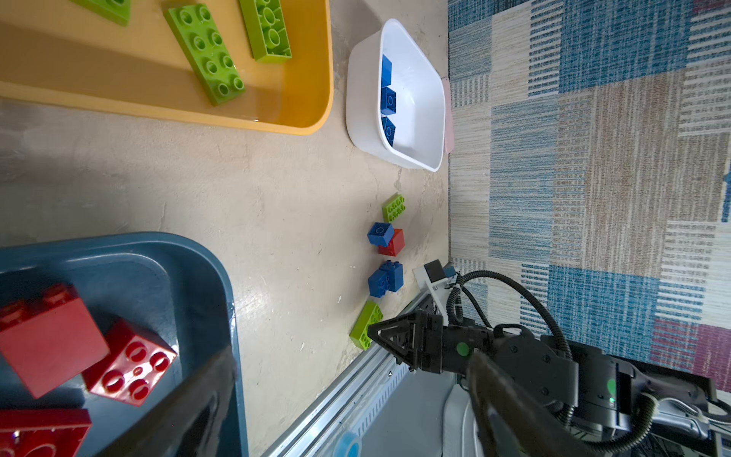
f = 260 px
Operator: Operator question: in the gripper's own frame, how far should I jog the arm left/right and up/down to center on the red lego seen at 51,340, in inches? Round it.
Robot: Move the gripper 6 inches left and 1 inch down.
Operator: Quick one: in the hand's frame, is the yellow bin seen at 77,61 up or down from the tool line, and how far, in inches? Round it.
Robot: Move 4 inches up.
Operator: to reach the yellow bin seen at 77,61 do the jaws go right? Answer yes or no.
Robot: No
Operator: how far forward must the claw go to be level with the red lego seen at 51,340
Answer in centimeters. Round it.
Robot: Roughly 3 centimeters.
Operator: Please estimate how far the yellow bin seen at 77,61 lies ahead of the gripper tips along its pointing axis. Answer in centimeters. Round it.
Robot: 12 centimeters more.
